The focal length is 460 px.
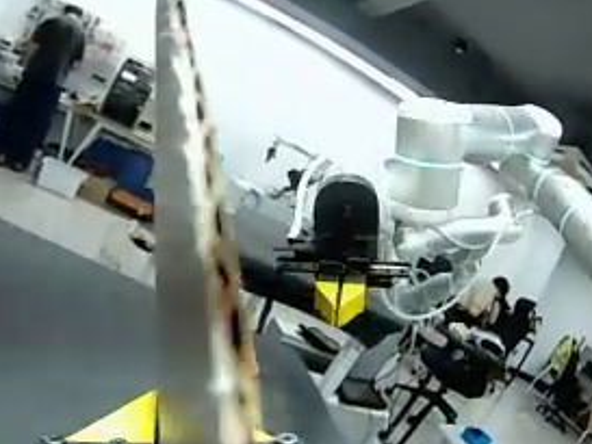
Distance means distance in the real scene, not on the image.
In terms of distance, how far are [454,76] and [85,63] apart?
4143 millimetres

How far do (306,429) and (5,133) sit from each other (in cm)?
394.4

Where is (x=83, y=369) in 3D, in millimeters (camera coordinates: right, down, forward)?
(-200, 145, 392)

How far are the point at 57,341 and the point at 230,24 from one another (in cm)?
470.8

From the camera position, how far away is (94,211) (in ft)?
12.065

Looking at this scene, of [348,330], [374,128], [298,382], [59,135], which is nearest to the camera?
[298,382]

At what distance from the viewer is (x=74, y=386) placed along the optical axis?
1.180 ft

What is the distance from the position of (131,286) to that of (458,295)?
1.579 metres

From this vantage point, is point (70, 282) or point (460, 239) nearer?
point (70, 282)

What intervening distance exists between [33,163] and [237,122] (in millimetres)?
2143

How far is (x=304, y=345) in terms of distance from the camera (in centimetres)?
226.5

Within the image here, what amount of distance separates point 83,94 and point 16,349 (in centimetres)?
460.2

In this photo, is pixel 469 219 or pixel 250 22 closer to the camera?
pixel 469 219

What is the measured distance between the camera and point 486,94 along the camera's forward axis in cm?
517.7

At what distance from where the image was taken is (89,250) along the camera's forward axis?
9.119ft

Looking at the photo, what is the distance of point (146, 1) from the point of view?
4.306 metres

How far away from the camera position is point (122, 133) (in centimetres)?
400.7

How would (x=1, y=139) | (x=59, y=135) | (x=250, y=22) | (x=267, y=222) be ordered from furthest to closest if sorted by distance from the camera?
(x=250, y=22) > (x=59, y=135) > (x=1, y=139) > (x=267, y=222)

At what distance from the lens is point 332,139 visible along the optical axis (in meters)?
5.116

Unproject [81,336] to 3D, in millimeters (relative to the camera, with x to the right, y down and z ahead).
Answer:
(-227, 126, 443)

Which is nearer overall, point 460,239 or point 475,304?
point 460,239

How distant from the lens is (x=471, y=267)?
182.9 centimetres

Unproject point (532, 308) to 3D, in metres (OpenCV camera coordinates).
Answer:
(1.826, 0.617, 3.098)
